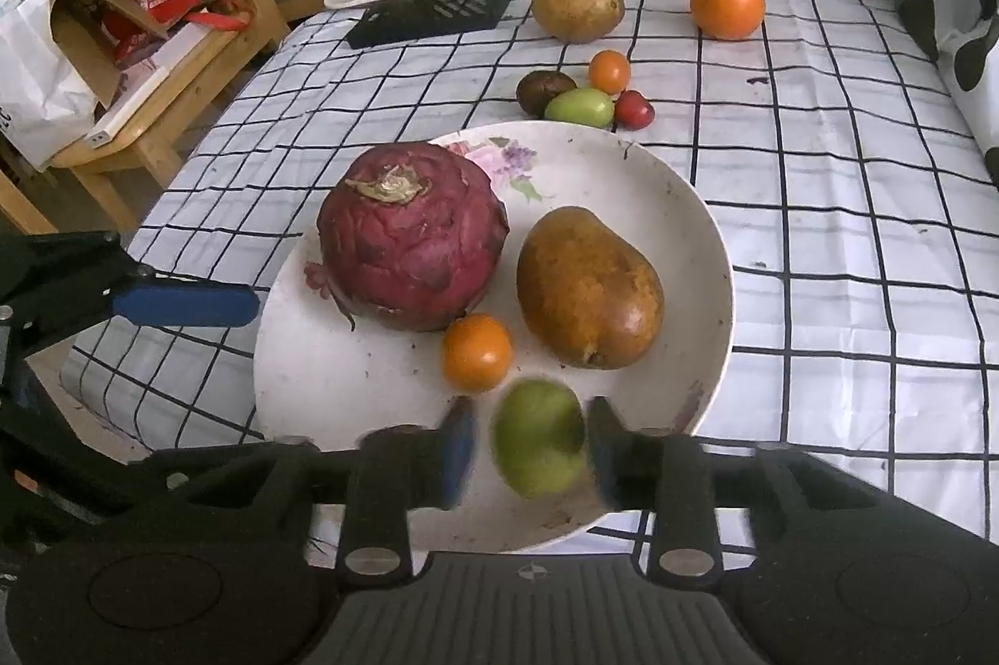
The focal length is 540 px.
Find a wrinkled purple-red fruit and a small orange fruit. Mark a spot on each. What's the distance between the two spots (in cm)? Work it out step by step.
Wrinkled purple-red fruit: pixel (413, 229), depth ~ 18.6 cm
Small orange fruit: pixel (476, 342), depth ~ 19.4 cm
Difference across the image ~ 4.6 cm
Depth difference = 19.4 - 18.6 = 0.8 cm
Total distance = sqrt(difference across the image**2 + depth difference**2) = sqrt(4.6**2 + 0.8**2) = 4.7 cm
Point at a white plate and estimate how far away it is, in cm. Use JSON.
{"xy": [330, 383], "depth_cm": 22.4}
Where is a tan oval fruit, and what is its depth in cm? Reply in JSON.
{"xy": [579, 7], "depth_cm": 32.1}
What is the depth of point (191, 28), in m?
0.68
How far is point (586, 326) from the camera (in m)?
0.18
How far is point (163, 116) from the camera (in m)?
0.64
